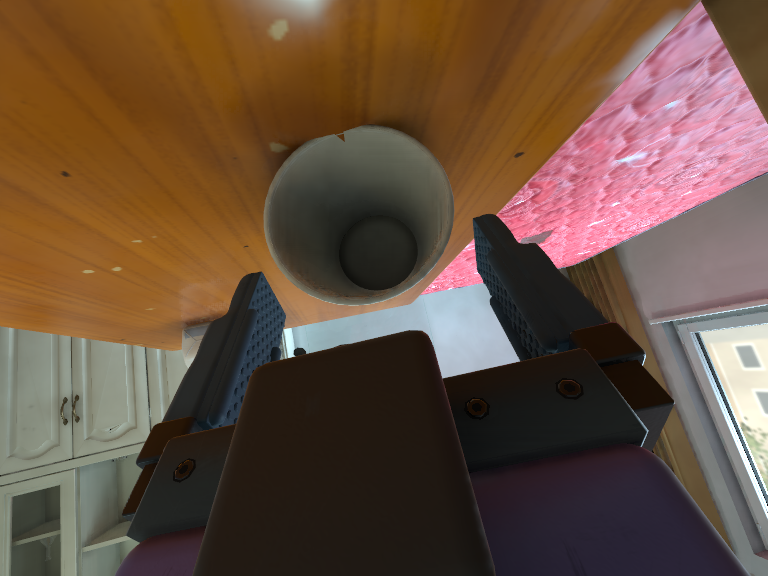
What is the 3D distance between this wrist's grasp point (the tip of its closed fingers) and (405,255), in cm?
6.1

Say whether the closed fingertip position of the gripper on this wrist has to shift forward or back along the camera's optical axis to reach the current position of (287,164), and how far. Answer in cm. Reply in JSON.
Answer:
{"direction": "back", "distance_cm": 1.9}

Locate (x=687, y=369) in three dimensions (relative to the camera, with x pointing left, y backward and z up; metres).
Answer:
(-1.956, -2.200, -0.525)

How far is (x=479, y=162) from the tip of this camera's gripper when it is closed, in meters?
0.09

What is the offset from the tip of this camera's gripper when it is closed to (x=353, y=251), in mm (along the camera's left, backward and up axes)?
(14, -60, 15)

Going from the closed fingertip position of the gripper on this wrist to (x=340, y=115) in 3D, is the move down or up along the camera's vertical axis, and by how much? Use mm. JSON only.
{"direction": "up", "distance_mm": 57}

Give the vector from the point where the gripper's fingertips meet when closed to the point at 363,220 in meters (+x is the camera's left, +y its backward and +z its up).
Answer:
(0.008, -0.061, 0.035)

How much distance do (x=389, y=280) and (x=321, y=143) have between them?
0.10 meters

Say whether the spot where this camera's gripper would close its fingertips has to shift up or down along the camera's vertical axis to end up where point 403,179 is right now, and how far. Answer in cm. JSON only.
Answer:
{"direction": "up", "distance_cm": 4.4}

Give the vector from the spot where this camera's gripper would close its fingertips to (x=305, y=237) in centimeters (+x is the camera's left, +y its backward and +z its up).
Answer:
(3.4, -1.3, 1.7)

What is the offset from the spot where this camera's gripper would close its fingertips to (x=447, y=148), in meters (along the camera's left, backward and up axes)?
(-0.036, -0.008, 0.060)

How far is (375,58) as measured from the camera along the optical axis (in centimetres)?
10.9

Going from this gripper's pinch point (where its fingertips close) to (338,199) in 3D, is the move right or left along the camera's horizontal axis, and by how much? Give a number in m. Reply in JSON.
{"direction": "left", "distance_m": 0.019}

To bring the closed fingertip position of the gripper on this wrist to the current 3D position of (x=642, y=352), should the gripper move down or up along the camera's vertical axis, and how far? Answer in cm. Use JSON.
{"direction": "down", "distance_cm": 2.3}

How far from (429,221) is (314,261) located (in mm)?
61

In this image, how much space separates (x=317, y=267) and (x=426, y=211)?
6.1 centimetres

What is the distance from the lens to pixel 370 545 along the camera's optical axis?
3.4cm

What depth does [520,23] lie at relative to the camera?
108mm

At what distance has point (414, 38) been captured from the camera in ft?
0.34

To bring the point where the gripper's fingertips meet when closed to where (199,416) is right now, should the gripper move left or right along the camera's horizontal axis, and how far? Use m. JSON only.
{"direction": "left", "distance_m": 0.046}
